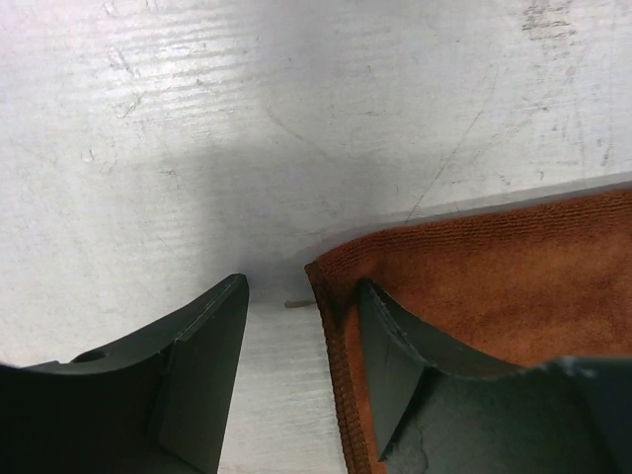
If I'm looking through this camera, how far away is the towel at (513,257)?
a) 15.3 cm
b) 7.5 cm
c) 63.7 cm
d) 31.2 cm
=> a) 15.3 cm
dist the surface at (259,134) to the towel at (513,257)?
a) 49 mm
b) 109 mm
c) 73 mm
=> b) 109 mm
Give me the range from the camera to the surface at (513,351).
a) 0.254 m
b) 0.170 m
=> b) 0.170 m
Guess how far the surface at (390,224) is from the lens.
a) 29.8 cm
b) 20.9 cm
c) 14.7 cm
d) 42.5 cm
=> c) 14.7 cm
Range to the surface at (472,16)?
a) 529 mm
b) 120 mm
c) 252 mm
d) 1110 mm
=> b) 120 mm
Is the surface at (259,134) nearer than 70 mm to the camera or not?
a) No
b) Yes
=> a) No
